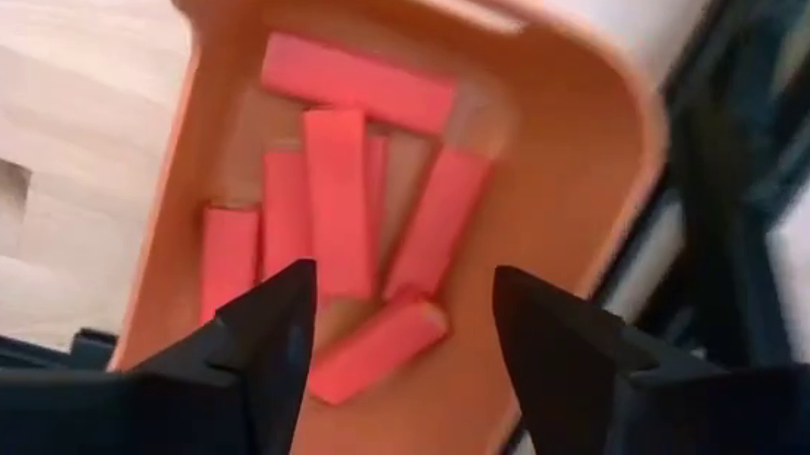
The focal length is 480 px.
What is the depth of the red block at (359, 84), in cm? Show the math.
True span ≈ 7.8 cm
Edges: (265, 58), (450, 109)
Span in the image = √((450 - 265)² + (109 - 58)²) = 192 px
Distance from the camera = focal length × true span / span in the image = 480 × 7.8 / 192 = 19.5 cm
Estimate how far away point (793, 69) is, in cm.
18.0
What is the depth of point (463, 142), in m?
0.206
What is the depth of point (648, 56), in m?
0.198
